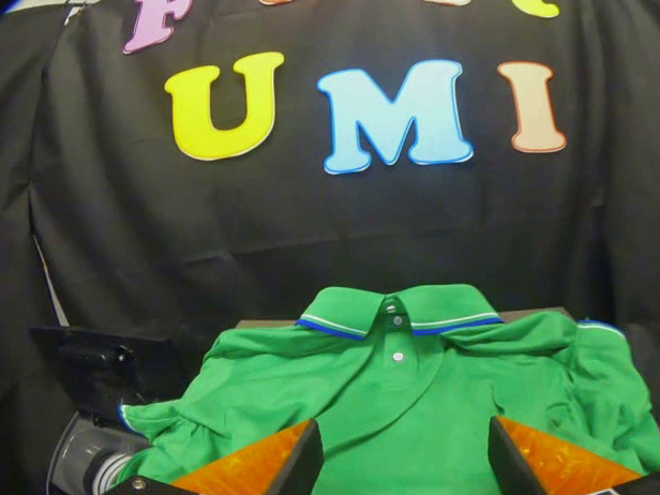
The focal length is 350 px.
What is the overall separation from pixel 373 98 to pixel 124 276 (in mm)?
859

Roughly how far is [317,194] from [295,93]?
0.311 m

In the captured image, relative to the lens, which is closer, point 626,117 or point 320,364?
point 320,364

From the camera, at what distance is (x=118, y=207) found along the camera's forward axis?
2.818 ft

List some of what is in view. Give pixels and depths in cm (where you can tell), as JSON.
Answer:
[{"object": "washing machine", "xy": [86, 463]}, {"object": "green polo shirt", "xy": [401, 414], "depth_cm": 21.6}]

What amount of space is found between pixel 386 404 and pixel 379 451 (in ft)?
0.157

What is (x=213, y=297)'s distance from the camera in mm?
934

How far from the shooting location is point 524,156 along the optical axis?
0.786 m

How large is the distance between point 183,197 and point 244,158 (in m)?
0.203

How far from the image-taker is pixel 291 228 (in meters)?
0.901

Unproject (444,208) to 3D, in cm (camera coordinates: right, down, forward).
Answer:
(28.2, -11.7, 84.5)

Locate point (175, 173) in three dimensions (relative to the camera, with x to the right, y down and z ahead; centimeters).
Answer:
(-42.9, -23.4, 87.1)

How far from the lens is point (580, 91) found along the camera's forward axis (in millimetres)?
719

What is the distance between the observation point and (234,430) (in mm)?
201

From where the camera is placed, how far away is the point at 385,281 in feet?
2.975

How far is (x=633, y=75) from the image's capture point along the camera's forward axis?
56.8 centimetres

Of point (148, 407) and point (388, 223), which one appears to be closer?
point (148, 407)

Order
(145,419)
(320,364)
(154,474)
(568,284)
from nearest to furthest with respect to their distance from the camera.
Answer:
(154,474)
(145,419)
(320,364)
(568,284)
